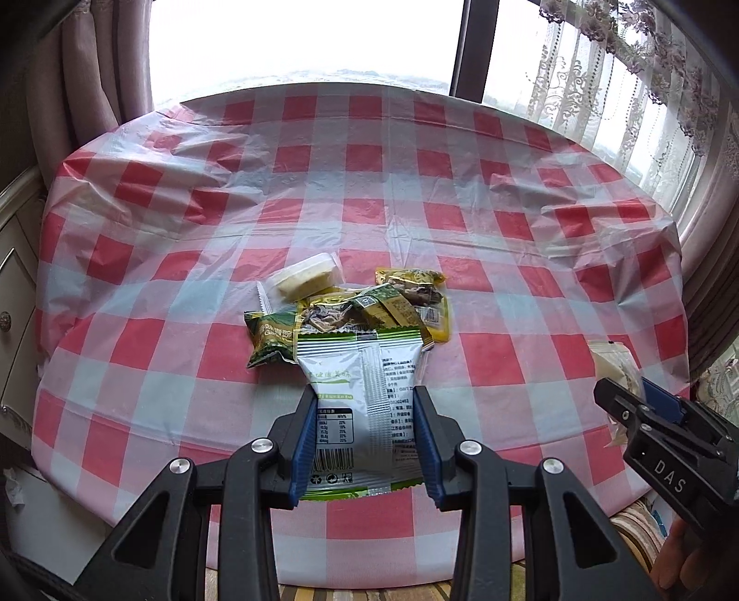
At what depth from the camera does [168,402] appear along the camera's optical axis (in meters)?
0.184

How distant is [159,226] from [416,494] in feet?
1.352

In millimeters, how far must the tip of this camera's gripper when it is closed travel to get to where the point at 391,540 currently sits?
109

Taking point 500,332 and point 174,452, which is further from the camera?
point 500,332

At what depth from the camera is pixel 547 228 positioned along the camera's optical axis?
0.359 metres

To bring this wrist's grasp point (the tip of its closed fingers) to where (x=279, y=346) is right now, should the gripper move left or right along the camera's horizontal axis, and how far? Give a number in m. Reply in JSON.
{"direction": "left", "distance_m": 0.061}

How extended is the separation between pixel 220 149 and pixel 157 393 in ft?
1.228

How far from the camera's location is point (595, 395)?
0.133 metres

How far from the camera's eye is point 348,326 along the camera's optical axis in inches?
8.77

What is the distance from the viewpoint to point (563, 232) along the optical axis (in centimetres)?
34.5

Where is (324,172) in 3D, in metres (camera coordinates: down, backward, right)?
(-0.219, -0.385, -0.060)

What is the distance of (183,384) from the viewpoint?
196 millimetres

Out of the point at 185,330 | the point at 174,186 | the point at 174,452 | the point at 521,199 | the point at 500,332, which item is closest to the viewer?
the point at 174,452

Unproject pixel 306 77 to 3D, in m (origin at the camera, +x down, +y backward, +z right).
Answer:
(-0.462, -0.392, -0.112)

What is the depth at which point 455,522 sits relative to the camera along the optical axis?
14.9 centimetres

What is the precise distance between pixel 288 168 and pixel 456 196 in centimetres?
25.9

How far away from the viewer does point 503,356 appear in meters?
0.237

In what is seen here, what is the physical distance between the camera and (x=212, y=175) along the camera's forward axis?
0.337 metres

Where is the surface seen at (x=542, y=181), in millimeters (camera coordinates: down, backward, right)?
(-235, -378, 303)

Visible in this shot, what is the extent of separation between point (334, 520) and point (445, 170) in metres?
0.464

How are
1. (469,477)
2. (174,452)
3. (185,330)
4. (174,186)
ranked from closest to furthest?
(469,477)
(174,452)
(185,330)
(174,186)

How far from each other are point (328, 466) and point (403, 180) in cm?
39.7

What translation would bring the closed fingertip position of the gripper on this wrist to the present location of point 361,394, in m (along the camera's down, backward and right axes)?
(-0.005, 0.021, -0.001)

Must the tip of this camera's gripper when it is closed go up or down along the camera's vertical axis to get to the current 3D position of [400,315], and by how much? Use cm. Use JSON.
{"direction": "up", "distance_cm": 3.7}

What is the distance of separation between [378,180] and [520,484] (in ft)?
1.347

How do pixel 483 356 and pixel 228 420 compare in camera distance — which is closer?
pixel 228 420

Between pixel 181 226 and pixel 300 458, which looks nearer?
pixel 300 458
